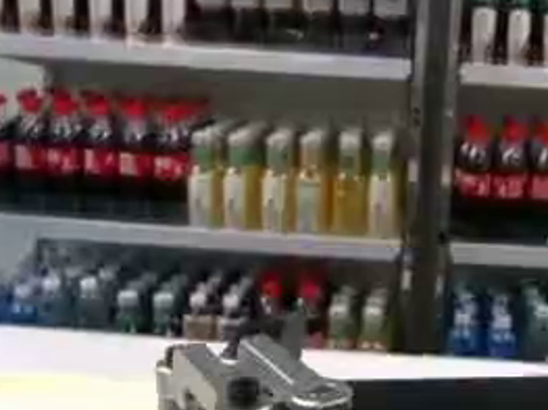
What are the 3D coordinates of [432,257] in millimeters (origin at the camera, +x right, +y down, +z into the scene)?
(292, 97, 1255)

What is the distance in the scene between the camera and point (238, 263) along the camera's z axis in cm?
164.6

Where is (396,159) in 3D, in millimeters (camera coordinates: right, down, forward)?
(247, -91, 1370)

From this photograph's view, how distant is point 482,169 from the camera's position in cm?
131.7

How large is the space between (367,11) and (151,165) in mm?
528

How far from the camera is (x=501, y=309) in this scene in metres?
1.395

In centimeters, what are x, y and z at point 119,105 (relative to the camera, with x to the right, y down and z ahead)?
(-31.9, -21.6, 157.9)

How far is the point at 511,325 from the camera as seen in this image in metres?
1.358

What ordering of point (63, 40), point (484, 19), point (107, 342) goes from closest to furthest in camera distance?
point (107, 342) → point (484, 19) → point (63, 40)

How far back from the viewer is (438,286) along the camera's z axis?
1.266m

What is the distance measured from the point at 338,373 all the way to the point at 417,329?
0.756m

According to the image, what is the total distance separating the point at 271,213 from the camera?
1.414 meters

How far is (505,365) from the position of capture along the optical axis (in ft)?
1.925

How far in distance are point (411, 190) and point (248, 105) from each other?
58.9cm

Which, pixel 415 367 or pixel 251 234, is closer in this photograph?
pixel 415 367

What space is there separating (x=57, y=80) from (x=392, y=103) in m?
0.816

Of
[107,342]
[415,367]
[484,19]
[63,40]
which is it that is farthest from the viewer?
[63,40]

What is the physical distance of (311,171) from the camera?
1.390 meters

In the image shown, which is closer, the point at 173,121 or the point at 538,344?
the point at 538,344

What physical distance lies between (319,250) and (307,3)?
491 mm

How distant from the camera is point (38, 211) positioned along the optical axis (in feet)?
4.976

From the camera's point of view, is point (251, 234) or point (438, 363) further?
point (251, 234)

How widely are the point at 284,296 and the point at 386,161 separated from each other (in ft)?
1.165
